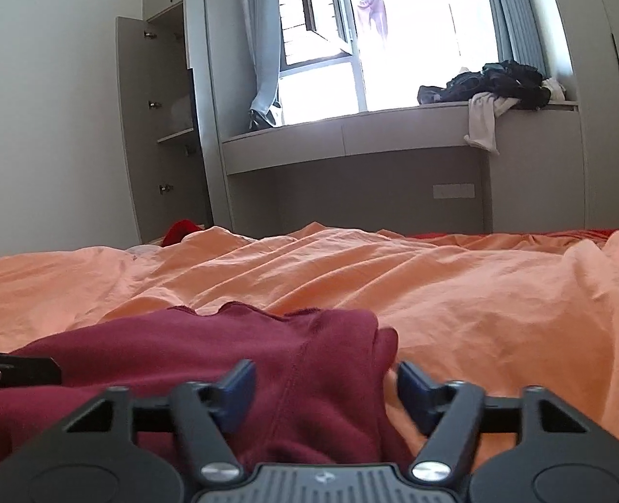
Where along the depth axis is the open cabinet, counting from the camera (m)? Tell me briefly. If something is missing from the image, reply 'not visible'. In camera coordinates, the open cabinet has a depth of 2.18 m.
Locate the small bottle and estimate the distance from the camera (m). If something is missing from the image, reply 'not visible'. not visible
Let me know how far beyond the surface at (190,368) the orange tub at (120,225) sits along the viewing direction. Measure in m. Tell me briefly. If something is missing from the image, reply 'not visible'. not visible
